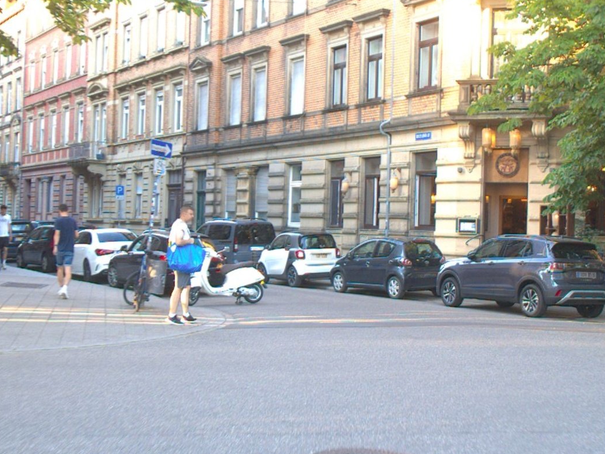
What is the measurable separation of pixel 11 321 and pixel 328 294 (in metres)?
10.3

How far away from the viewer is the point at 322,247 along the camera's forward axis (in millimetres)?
26937

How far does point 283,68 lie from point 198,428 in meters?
29.0

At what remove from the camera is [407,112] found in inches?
1114

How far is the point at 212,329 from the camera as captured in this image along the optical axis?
48.6 feet

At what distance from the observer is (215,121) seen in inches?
1542

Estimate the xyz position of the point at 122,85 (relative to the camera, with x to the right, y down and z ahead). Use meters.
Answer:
(-9.29, -6.97, 48.08)

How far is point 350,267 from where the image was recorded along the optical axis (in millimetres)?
25042

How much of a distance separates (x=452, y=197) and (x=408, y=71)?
13.7 ft

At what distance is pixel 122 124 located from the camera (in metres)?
49.0

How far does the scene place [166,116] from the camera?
1734 inches

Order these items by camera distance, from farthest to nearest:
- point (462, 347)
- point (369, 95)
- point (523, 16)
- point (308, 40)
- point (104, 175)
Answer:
point (104, 175) > point (308, 40) > point (369, 95) > point (523, 16) > point (462, 347)

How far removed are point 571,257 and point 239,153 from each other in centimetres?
2067

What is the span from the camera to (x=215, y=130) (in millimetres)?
39147

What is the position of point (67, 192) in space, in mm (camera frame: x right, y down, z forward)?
(-14209, -2012, 55950)

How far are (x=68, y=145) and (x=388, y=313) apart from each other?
4298 centimetres

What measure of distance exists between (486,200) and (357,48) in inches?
296

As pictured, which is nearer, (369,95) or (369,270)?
(369,270)

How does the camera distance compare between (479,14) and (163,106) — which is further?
(163,106)

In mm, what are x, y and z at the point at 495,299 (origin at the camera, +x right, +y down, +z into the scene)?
(4108, 1474, 20307)

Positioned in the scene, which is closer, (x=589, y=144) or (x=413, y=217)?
(x=589, y=144)

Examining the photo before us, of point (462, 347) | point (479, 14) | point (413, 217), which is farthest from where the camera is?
point (413, 217)

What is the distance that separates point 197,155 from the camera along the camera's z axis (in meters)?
40.4
